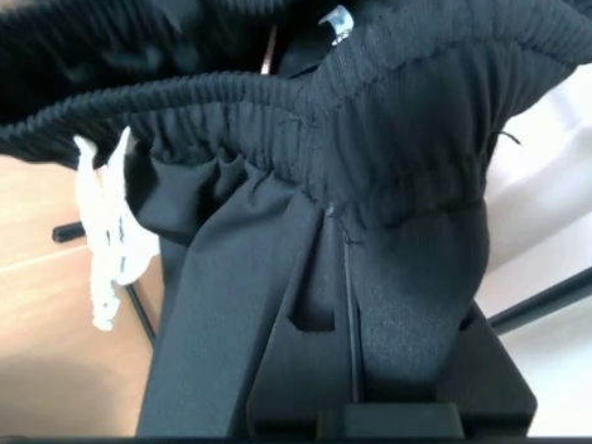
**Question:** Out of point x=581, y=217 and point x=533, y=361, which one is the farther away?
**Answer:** point x=533, y=361

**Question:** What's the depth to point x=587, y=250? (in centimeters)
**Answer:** approximately 50.1 centimetres

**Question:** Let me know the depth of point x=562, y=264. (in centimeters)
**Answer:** approximately 53.8 centimetres

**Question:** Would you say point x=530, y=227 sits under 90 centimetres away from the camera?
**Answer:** yep

